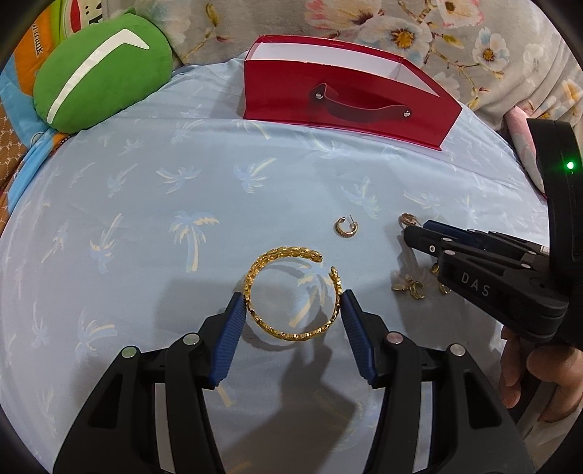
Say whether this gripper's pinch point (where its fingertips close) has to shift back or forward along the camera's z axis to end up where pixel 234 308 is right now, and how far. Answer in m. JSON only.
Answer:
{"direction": "back", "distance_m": 0.033}

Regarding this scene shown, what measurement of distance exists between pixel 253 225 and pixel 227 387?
117mm

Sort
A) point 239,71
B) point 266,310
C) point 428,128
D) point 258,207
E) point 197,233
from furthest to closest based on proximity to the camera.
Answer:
point 239,71, point 428,128, point 258,207, point 197,233, point 266,310

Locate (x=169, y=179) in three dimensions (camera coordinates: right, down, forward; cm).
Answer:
(-12.1, -5.6, 19.5)

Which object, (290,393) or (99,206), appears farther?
(99,206)

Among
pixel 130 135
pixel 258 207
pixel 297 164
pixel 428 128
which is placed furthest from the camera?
pixel 428 128

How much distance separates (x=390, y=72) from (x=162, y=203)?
0.532 metres

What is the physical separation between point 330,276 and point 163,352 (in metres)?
0.103

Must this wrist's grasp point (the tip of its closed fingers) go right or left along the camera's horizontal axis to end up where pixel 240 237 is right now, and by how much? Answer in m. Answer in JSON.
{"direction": "left", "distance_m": 0.037}

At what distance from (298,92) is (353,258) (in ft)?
0.700

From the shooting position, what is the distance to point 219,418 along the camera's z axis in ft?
0.301

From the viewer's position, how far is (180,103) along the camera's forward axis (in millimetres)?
308

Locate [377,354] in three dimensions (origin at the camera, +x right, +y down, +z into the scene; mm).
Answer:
(31, 42, 67)

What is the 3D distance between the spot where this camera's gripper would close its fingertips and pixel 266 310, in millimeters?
19

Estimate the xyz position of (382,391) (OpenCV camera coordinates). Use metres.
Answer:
(0.057, 0.096, 0.107)

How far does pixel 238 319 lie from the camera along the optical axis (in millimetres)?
101

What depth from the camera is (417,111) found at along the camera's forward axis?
0.811 ft

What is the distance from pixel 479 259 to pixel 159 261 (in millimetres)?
206

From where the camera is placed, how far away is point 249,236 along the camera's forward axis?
0.542ft

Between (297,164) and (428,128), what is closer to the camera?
(297,164)

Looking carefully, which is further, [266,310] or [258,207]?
[258,207]

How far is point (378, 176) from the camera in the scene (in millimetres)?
224

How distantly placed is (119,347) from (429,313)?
0.733 feet

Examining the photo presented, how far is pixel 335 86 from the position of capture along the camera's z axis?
230 millimetres

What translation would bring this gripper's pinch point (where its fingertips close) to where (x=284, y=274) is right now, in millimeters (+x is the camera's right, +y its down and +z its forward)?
(-5, -9, 20)

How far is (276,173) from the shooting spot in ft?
0.687

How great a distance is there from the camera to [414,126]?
10.70 inches
